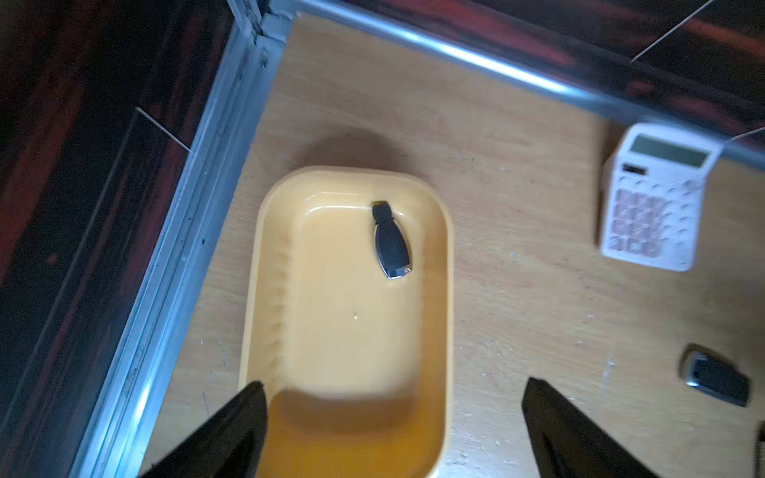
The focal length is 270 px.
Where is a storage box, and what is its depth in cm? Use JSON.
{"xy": [351, 348], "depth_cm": 27.4}
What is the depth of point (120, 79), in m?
0.239
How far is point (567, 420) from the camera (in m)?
0.074
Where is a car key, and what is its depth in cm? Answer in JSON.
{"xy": [389, 241], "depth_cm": 28.0}
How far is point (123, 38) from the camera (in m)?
0.234
